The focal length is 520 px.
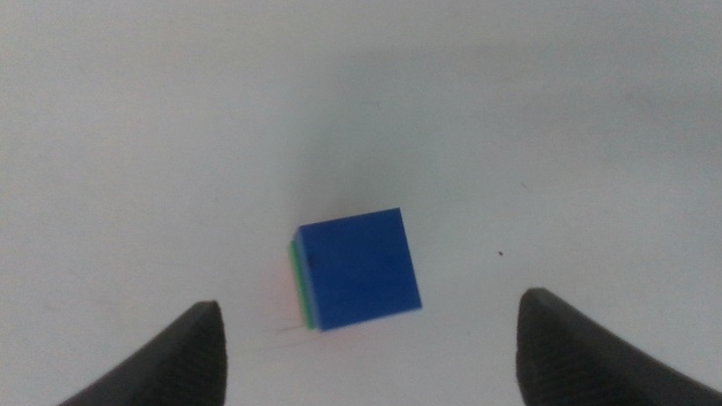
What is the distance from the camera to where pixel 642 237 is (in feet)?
1.409

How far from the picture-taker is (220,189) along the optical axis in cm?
38.3

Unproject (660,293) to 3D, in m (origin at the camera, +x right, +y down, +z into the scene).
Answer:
(0.244, 0.074, 0.423)

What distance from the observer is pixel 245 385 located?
0.361 metres

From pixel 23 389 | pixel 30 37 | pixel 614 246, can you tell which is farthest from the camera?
pixel 614 246

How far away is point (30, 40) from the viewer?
384 mm

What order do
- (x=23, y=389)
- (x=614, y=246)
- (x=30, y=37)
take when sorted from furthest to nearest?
(x=614, y=246), (x=30, y=37), (x=23, y=389)

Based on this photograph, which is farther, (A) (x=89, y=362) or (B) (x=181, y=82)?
(B) (x=181, y=82)

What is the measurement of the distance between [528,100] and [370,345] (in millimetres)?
239

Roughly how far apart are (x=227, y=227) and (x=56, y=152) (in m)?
0.130

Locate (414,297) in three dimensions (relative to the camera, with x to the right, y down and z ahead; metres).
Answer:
(0.026, 0.046, 0.251)

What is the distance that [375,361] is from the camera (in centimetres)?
37.6

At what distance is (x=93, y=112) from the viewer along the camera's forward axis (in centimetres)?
38.1

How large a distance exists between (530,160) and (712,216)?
168mm

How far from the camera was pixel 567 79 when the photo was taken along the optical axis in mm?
446

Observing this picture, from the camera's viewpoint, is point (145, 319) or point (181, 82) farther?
point (181, 82)

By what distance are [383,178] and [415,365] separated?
141 millimetres

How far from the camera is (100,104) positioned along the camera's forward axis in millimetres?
383

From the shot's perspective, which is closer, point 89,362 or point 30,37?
point 89,362

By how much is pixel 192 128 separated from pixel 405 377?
24.1 cm

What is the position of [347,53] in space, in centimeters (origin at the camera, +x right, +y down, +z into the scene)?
(-1.1, -12.0, 42.0)

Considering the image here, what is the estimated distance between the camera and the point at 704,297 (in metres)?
0.428

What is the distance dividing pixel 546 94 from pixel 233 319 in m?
0.309
